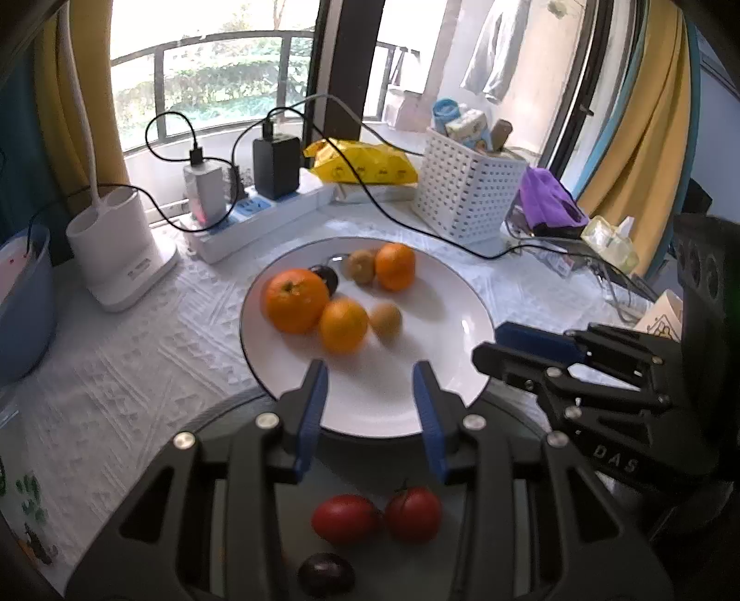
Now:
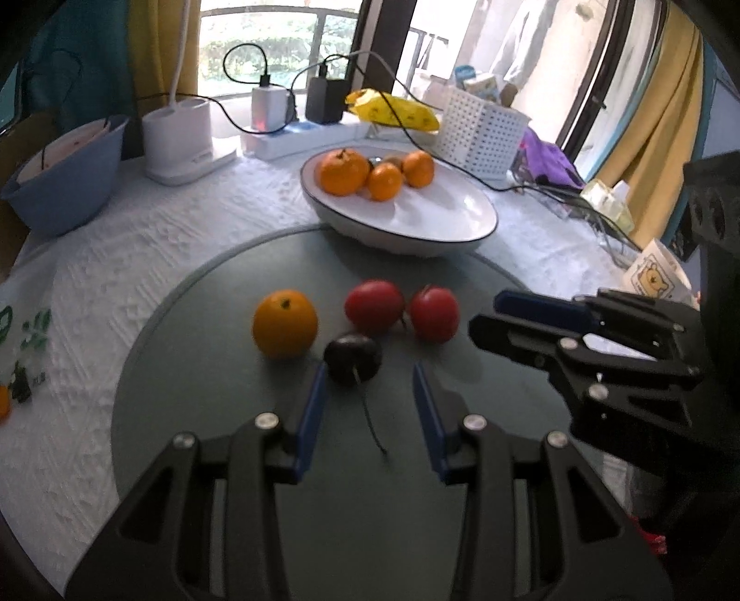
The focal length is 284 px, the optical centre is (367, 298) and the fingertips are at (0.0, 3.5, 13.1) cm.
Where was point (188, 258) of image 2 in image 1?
[140, 438]
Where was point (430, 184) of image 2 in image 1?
[410, 284]
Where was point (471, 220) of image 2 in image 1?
[463, 337]
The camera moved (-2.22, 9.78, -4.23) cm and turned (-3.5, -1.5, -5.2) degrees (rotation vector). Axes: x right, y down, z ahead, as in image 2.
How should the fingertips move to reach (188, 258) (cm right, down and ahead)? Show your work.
Same point in image 1: (140, 438)
Lens distortion: too large to triangulate
Depth ≈ 17.3 cm
Right of the camera ≈ -12.8 cm
Down from the camera ≈ -2.9 cm
Offset = (right, down, depth) - fingertips = (-12.8, -2.9, 17.3) - (0.0, 3.5, 13.1) = (-12.8, -6.4, 4.2) cm
Between the fingers? no
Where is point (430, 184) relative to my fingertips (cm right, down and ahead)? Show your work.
Same point in image 1: (410, 284)
Lens distortion: too large to triangulate
Depth ≈ 28.5 cm
Right of the camera ≈ 6.8 cm
Down from the camera ≈ -12.4 cm
Offset = (right, down, depth) - fingertips = (6.8, -12.4, 28.5) - (0.0, 3.5, 13.1) = (6.8, -15.9, 15.4) cm
Between the fingers? no
